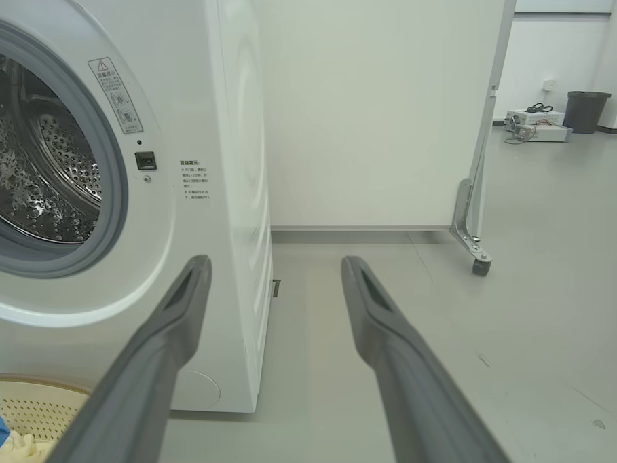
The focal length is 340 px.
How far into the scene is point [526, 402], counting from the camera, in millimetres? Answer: 639 millimetres
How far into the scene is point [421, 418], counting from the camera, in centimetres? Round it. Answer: 6 centimetres
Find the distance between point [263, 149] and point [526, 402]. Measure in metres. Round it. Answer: 0.74 metres
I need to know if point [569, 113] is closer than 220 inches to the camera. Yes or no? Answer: yes
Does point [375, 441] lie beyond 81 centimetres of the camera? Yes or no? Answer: no
